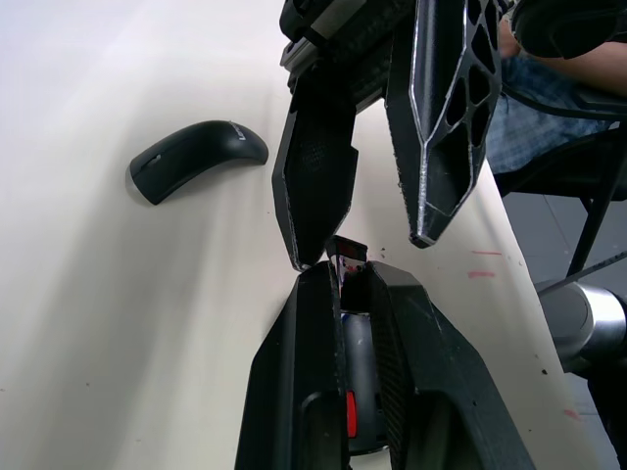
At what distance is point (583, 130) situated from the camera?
0.82 metres

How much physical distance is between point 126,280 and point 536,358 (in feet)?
0.86

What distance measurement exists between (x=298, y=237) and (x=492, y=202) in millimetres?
250

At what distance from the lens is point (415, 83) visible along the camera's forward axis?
78 millimetres

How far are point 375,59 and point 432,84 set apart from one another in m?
0.05

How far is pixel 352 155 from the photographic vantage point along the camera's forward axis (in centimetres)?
13.8

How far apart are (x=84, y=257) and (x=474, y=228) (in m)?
0.28

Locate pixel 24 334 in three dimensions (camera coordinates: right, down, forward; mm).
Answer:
(-171, 59, 225)

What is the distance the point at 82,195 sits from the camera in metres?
0.30

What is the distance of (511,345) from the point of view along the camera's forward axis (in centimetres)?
23.8

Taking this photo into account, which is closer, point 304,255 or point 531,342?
point 304,255

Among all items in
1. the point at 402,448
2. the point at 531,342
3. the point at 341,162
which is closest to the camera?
the point at 402,448

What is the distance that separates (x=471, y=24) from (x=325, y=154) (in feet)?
0.19

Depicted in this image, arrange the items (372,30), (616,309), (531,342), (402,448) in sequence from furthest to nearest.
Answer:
(616,309) > (531,342) > (372,30) > (402,448)

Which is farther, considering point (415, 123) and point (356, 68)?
point (356, 68)

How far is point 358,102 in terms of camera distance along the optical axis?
0.463 feet

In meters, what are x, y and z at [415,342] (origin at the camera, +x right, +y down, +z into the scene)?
(0.017, 0.018, 0.065)

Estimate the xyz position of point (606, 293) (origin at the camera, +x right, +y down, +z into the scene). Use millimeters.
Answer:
(288, 58, 373)

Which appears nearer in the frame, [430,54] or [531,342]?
[430,54]

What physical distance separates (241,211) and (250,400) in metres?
0.24

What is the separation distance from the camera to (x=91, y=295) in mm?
243

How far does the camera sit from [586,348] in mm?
353

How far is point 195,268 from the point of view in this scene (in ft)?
0.85
